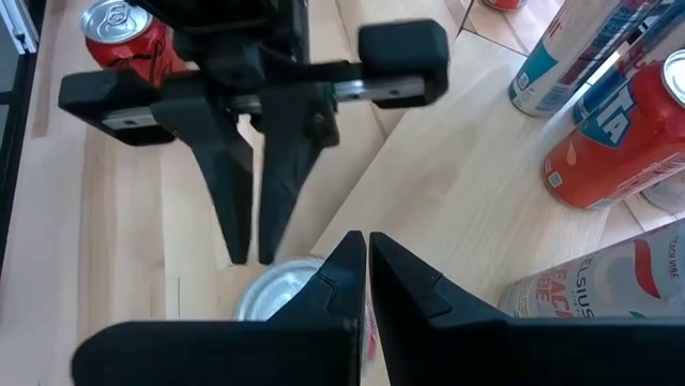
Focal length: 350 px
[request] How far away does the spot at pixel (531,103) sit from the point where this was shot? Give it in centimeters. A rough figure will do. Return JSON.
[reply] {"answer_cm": 32}
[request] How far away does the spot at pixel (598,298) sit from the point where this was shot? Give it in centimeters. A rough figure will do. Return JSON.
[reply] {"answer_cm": 16}
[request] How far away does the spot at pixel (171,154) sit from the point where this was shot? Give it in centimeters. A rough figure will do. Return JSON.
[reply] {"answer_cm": 36}
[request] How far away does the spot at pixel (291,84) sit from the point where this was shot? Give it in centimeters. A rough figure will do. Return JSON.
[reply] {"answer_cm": 16}
